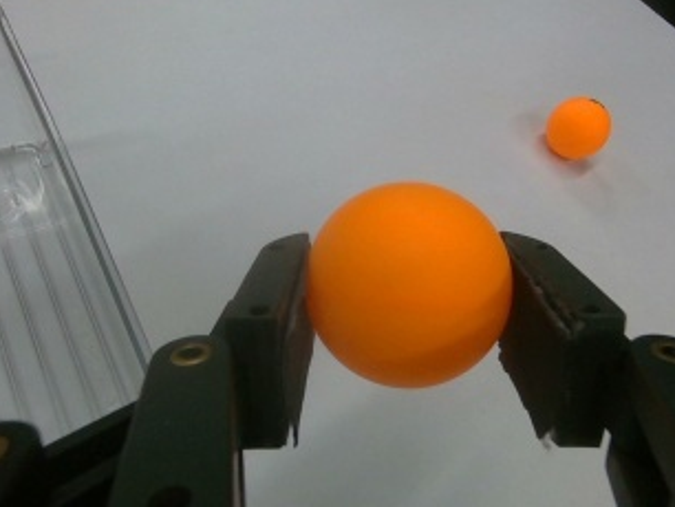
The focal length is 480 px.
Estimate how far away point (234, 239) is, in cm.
22.7
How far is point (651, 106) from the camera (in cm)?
40.2
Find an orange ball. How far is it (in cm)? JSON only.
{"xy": [411, 276], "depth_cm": 6.8}
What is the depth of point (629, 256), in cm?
29.4
